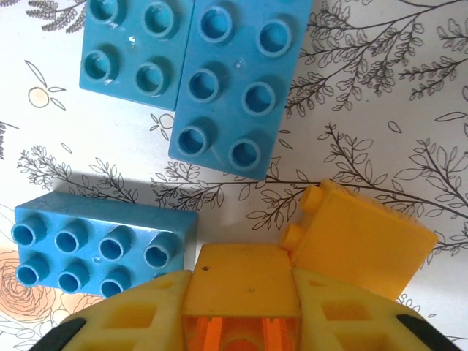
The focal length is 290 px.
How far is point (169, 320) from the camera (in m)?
0.062
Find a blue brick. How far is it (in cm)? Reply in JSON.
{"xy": [103, 246], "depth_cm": 9.6}
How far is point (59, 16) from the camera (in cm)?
10.2
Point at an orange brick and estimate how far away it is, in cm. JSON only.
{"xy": [242, 272], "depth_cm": 9.0}
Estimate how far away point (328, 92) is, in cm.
9.8
